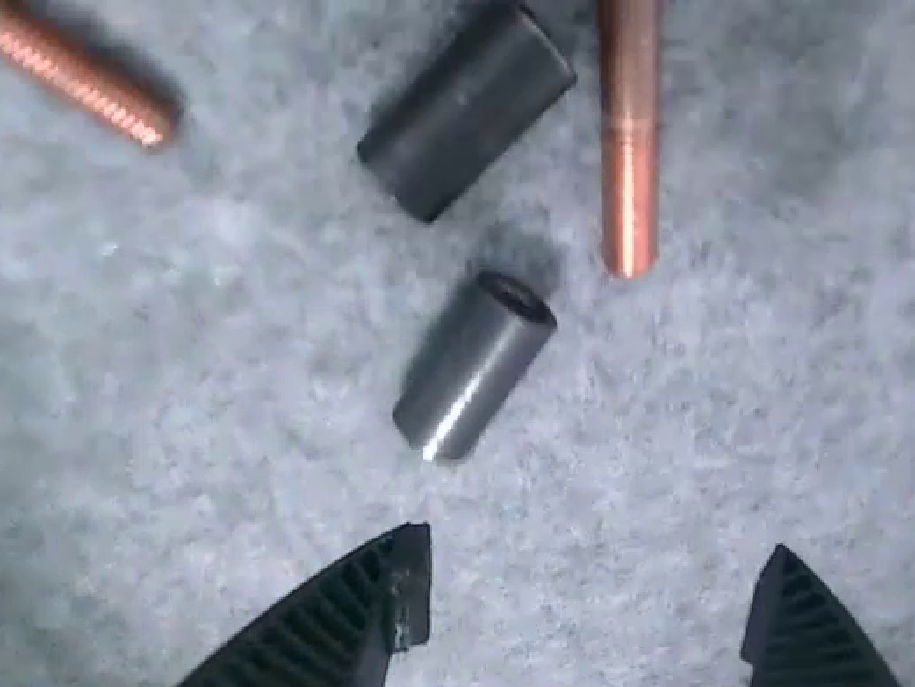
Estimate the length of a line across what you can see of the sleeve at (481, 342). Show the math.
Physical size ≈ 3.8 cm
Edges: (410, 444), (523, 284)
Apparent size = √((523 - 410)² + (444 - 284)²) = 196 px
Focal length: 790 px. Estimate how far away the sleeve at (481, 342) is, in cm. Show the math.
Depth = focal length · physical size / apparent size = 790 · 3.8 / 196 = 15.3 cm
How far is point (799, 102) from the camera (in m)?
0.14
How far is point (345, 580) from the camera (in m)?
0.12
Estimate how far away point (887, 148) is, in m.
0.15
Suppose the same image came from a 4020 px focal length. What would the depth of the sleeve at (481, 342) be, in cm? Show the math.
Depth = focal length · physical size / apparent size = 4020 · 3.8 / 196 = 77.9 cm
